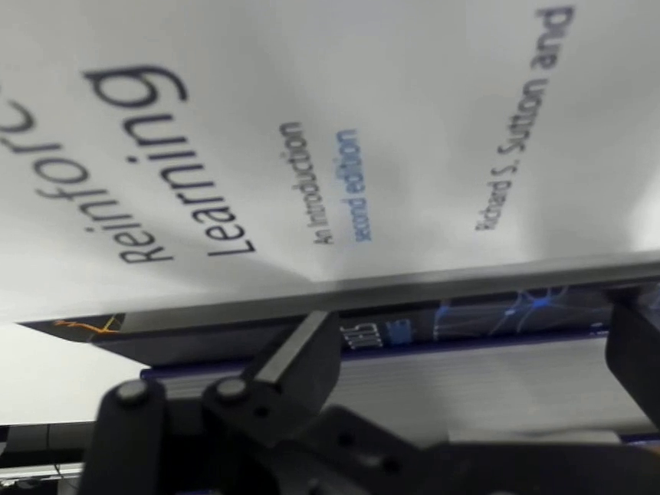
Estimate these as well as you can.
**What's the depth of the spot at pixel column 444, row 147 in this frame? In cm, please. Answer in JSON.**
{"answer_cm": 8.8}

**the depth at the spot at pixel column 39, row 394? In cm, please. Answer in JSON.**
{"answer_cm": 53.2}

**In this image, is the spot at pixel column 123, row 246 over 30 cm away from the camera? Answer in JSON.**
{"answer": false}

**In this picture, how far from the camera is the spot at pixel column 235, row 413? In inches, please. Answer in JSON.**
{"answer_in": 4.0}

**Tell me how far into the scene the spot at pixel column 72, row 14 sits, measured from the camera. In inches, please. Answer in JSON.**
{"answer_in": 2.4}

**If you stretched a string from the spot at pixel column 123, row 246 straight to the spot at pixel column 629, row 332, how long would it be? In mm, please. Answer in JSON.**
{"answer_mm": 131}

